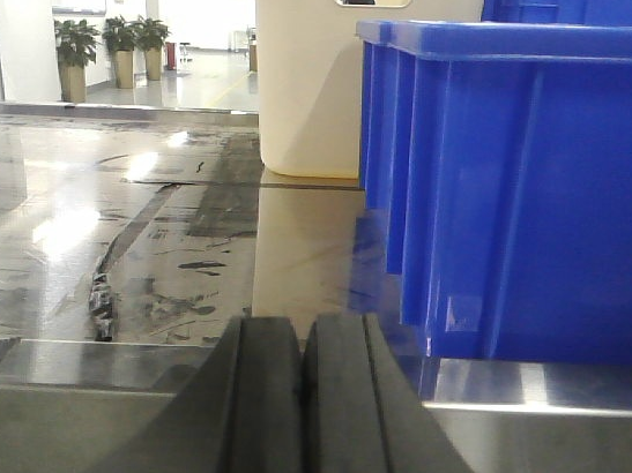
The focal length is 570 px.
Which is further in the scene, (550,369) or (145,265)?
(145,265)

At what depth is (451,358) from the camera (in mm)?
277

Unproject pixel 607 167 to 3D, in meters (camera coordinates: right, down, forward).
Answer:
(0.125, -0.030, 0.249)

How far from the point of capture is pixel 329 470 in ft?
0.243

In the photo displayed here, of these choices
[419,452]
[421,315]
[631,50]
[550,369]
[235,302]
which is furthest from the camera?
[235,302]

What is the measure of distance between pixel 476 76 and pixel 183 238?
283mm

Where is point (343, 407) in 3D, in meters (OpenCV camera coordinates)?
(0.004, 0.025, 0.086)

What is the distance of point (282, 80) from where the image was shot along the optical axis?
576mm

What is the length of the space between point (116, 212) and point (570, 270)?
379 mm

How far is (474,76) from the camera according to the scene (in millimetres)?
237

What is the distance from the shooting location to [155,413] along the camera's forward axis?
244 millimetres

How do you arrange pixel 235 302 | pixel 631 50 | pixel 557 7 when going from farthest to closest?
pixel 557 7 > pixel 235 302 > pixel 631 50

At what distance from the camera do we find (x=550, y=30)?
220mm

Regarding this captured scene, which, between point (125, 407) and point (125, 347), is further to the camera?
point (125, 347)

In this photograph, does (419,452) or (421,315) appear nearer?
(419,452)

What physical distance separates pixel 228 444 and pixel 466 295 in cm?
21.4

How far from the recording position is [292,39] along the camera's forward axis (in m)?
0.556

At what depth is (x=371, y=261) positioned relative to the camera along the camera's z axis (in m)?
0.424

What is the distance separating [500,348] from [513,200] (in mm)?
75

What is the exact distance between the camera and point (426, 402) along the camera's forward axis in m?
0.244

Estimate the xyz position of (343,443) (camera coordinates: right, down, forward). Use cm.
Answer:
(0.4, 2.8, 7.9)

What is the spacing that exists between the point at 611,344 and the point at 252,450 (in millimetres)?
250

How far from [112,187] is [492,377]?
441 mm
